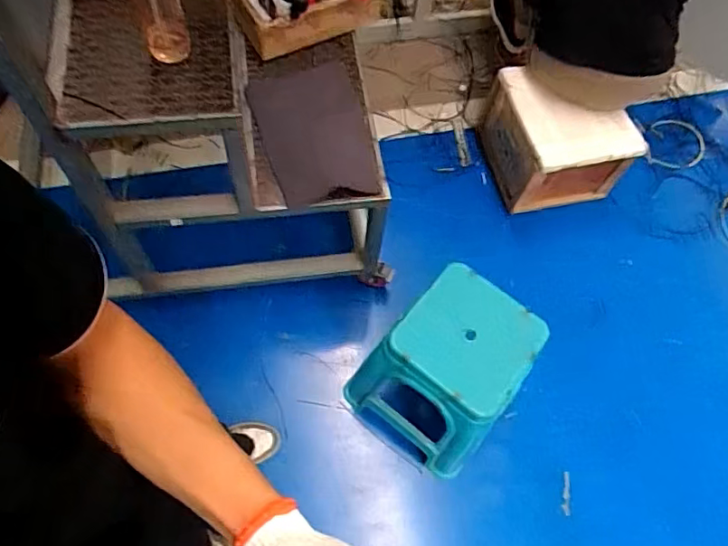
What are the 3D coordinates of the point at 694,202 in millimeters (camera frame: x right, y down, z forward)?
(1099, -233, 1850)

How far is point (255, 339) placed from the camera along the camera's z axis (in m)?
1.55

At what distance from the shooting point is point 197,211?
118.7 centimetres

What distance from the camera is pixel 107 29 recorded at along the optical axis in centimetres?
99.2

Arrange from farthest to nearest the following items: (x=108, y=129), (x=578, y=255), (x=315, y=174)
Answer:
1. (x=578, y=255)
2. (x=315, y=174)
3. (x=108, y=129)

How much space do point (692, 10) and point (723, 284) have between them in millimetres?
908

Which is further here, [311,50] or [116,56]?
[311,50]

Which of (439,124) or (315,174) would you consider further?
(439,124)

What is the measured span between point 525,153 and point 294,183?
26.67 inches

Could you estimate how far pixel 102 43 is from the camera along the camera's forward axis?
3.206 ft

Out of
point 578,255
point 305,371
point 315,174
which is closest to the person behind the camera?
point 315,174

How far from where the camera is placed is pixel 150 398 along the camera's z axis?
0.43 m

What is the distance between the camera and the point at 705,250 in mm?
1807

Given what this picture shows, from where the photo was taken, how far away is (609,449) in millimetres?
1517

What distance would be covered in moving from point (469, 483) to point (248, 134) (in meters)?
1.02

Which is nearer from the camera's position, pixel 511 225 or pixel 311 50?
pixel 311 50

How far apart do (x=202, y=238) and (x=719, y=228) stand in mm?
1641

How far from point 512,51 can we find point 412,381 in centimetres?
129.3

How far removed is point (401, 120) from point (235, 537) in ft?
5.51

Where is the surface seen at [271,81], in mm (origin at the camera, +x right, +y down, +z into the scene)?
(-228, -473, 1374)

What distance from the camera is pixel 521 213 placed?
70.39 inches

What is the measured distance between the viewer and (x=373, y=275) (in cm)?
156.9

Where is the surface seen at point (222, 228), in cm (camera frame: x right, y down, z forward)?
(-35.8, -11.4, 141.3)
